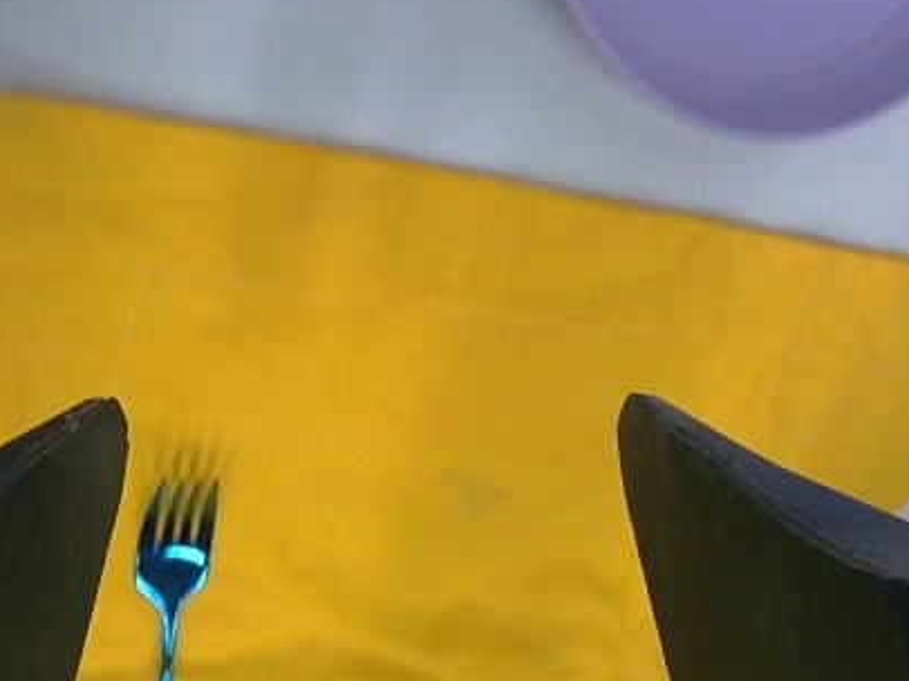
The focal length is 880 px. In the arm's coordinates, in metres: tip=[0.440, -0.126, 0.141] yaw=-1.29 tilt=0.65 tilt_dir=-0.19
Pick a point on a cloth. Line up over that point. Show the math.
Cloth: pixel (399, 350)
Spot straight below the gripper: (243, 264)
Gap right in the image ≈ 0.048 m
Gap up in the image ≈ -0.033 m
Image right, in the arm's axes = (cos(yaw), sin(yaw)) = (cos(-1.29), sin(-1.29)) = (0.277, -0.961)
Image up, in the arm's axes = (-sin(yaw), cos(yaw)) = (0.961, 0.277)
Move = gap right * image right + gap up * image up = 0.048 * (0.277, -0.961) + (-0.033) * (0.961, 0.277) = (-0.018, -0.055) m
Target = tip + move = (0.440, -0.126) + (-0.018, -0.055) = (0.422, -0.181) m
Length of the move = sqrt((-0.018)^2 + (-0.055)^2) = 0.058 m
Lined up already (within 0.02 m)? 0.058 >= 0.02, so no
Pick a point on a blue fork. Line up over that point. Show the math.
Blue fork: pixel (175, 543)
Spot straight below the gripper: (243, 264)
Gap right in the image ≈ -0.026 m
Gap up in the image ≈ -0.090 m
Image right, in the arm's axes = (cos(yaw), sin(yaw)) = (cos(-1.29), sin(-1.29)) = (0.277, -0.961)
Image up, in the arm's axes = (-sin(yaw), cos(yaw)) = (0.961, 0.277)
Move = gap right * image right + gap up * image up = -0.026 * (0.277, -0.961) + (-0.090) * (0.961, 0.277) = (-0.094, 0.000) m
Target = tip + move = (0.440, -0.126) + (-0.094, 0.000) = (0.346, -0.126) m
Length of the move = sqrt((-0.094)^2 + 0.000^2) = 0.094 m
Lined up already (within 0.02 m)? 0.094 >= 0.02, so no
